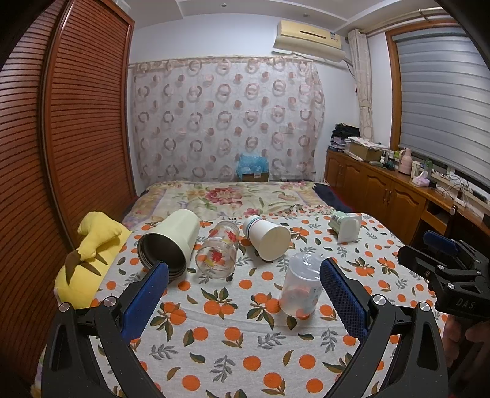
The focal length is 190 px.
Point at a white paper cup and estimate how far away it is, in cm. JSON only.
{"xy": [271, 239], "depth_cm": 32.5}
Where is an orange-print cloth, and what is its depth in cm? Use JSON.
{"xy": [215, 337], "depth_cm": 20.0}
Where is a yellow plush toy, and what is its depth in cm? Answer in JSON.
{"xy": [97, 260], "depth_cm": 42.7}
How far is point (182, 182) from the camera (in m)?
1.458
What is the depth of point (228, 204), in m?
1.204
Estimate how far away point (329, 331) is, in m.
0.199
